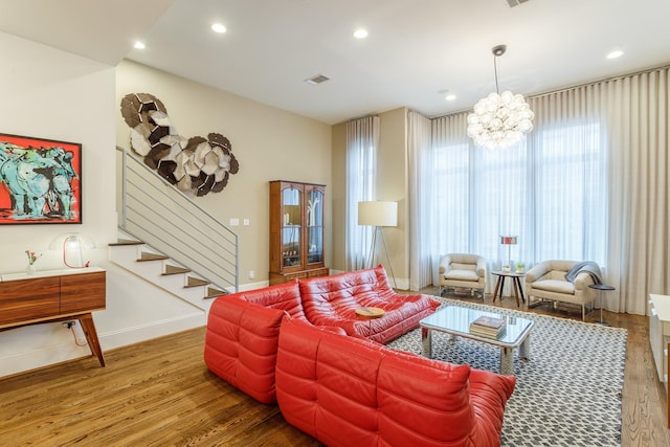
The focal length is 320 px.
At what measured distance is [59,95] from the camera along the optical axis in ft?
10.0

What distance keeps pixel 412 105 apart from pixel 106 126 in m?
4.66

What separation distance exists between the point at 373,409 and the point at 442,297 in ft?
13.4

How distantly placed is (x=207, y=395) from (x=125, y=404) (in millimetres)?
566

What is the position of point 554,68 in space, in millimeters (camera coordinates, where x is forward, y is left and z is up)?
(4363, -2960, 2091)

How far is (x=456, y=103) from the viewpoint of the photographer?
18.6 ft

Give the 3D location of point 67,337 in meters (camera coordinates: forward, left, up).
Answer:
(3.08, 2.55, -1.09)

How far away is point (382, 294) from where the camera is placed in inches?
163

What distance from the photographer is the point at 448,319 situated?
312cm

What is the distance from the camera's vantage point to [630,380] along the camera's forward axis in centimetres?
266

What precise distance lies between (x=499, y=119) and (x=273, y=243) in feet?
13.0

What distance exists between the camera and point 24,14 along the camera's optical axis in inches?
98.2

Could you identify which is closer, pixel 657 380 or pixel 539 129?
pixel 657 380

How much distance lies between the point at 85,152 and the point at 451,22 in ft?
13.0

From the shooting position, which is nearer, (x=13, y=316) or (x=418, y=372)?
(x=418, y=372)

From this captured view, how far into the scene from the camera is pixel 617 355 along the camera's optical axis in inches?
122

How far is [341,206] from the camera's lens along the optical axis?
699cm

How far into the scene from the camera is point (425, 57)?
4.10 m

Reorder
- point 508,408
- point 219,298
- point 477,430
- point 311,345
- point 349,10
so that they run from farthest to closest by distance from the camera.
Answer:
point 349,10 > point 219,298 > point 508,408 > point 311,345 > point 477,430

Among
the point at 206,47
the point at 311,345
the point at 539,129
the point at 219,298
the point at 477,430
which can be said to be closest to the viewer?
the point at 477,430

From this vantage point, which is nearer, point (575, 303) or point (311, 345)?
point (311, 345)

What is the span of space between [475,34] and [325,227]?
427cm

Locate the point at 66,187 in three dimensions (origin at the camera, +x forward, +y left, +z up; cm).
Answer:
(307, 255, 34)
